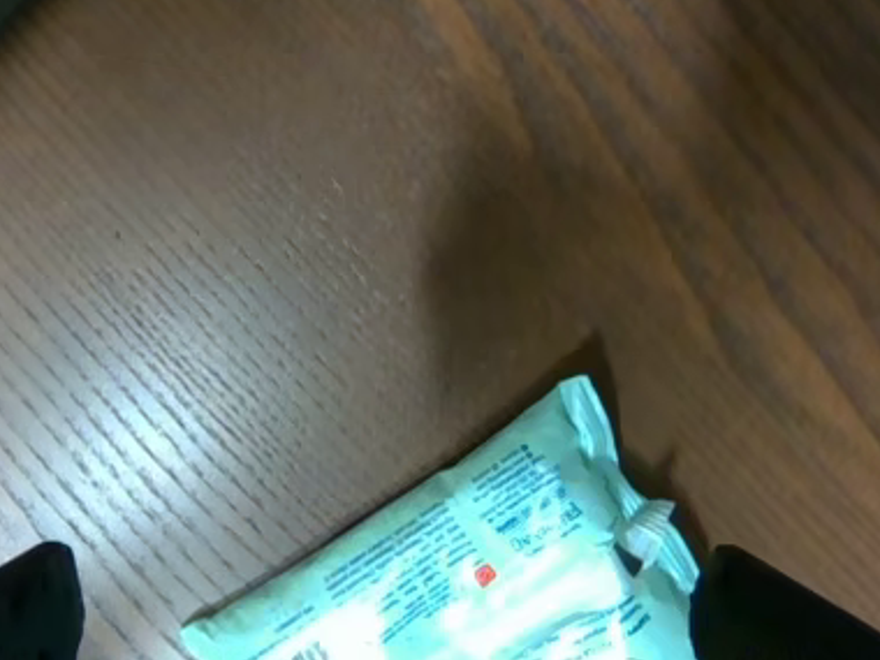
Relative to the gripper, how far over to the left or right is the teal packet @ (464, 624)?
(1) left 2.2 cm
(2) right 2.2 cm
(2) right 2.2 cm
Up or down from the gripper's aim in the wrist cam: how far to the teal packet @ (464, 624)?
(1) down 8.4 cm
(2) up 8.4 cm
(1) down 8.4 cm
fingertips to the teal packet @ (464, 624), forward component along the gripper's pointing direction only?
(1) 3.9 cm
(2) 7.0 cm
(2) 7.0 cm
